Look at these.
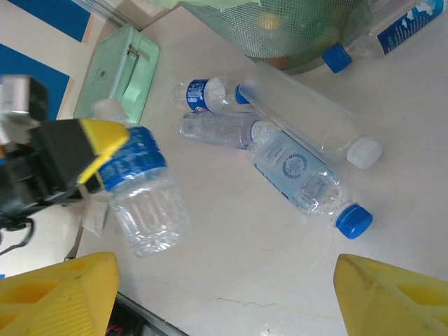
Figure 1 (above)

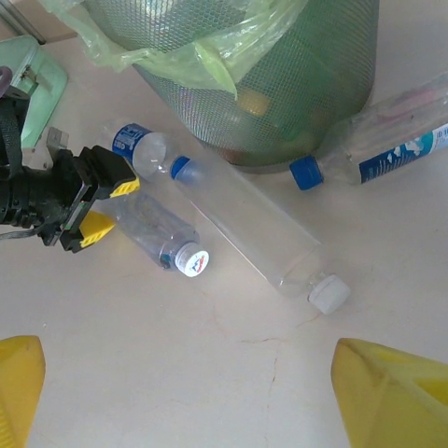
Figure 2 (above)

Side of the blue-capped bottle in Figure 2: right.
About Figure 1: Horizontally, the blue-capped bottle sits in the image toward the right.
